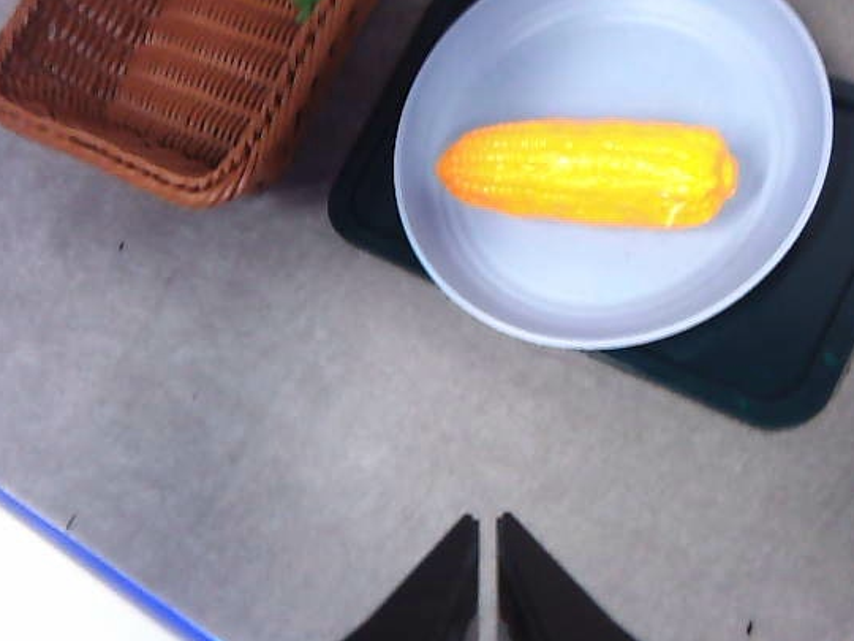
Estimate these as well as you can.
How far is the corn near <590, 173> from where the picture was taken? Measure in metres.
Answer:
About 0.31 metres.
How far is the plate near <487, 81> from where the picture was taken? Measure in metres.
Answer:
About 0.37 metres.
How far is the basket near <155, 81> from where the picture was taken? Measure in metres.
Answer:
About 0.43 metres.
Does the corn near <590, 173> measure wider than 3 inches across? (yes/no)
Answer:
No.
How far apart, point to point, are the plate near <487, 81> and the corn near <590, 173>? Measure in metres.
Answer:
About 0.10 metres.
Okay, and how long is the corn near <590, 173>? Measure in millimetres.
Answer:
About 137 millimetres.
